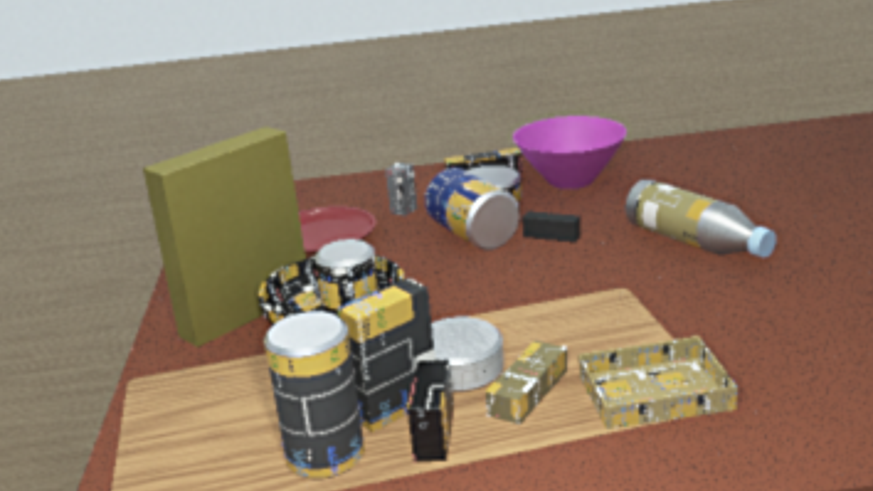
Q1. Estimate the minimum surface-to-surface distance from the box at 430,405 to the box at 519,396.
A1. 3.0 centimetres

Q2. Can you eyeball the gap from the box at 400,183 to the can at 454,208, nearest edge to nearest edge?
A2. 5.7 centimetres

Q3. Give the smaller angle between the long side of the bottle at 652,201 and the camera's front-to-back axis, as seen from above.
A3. 35 degrees

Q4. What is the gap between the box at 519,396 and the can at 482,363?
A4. 1.9 centimetres

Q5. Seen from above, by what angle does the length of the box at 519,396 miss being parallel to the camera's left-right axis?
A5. 58 degrees

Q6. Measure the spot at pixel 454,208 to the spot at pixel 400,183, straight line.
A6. 13.5 centimetres

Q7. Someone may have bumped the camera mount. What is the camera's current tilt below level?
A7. 24 degrees

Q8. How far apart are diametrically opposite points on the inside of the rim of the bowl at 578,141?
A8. 14.8 centimetres

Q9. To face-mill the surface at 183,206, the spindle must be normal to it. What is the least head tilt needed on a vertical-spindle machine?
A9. 90 degrees

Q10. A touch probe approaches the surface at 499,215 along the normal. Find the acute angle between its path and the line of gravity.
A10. 90 degrees

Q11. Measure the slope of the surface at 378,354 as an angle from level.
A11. 90 degrees

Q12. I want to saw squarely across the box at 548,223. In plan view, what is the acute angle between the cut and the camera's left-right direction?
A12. 63 degrees

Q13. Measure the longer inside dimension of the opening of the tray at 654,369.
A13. 11.0 centimetres

